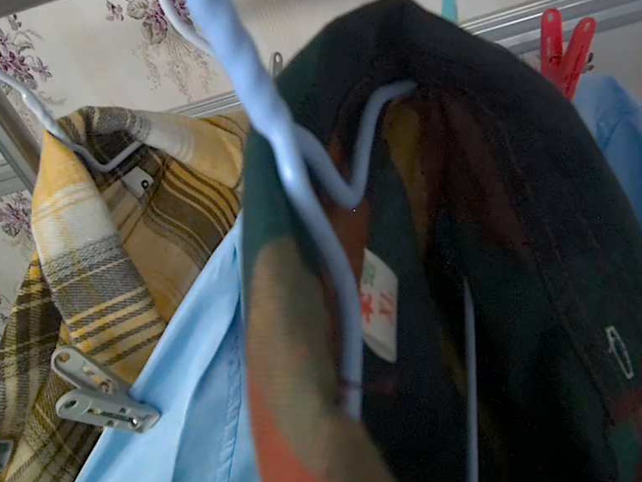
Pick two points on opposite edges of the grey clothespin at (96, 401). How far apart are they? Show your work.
True size ~ 5.3 cm
Edge pixels: (55, 373), (141, 432)
Apparent size = sqrt((141 - 55)**2 + (432 - 373)**2) = 104 px
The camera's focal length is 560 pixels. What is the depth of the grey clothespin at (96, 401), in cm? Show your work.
Depth = focal length * true size / apparent size = 560 * 5.3 / 104 = 28.5 cm
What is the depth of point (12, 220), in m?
0.776
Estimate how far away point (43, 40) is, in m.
0.623
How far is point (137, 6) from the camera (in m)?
0.587
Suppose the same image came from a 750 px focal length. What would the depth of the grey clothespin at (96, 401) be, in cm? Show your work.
Depth = focal length * true size / apparent size = 750 * 5.3 / 104 = 38.2 cm
